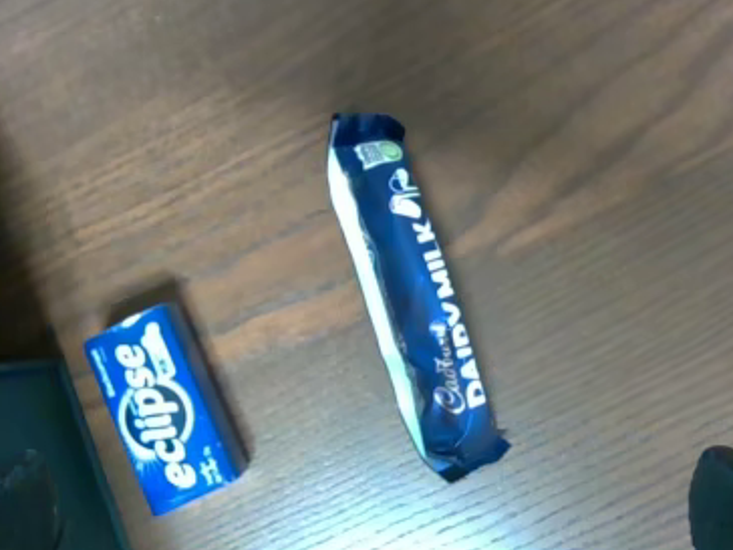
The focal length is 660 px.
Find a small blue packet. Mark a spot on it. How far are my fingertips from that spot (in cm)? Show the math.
Where the fingertips would meet: at (361, 503), depth ≈ 9.5 cm
Small blue packet: at (405, 283), depth ≈ 25.0 cm
Ahead = object depth - fingertip depth = 25.0 - 9.5 = 15.5 cm
Right of the fingertips ≈ 1.7 cm
Down from the fingertips ≈ -2.7 cm
Total distance = √(ahead² + right² + down²) = √(15.5² + 1.7² + (-2.7)²) = 15.8 cm
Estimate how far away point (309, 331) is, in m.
0.279
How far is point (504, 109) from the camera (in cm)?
27.6
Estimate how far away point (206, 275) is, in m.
0.286
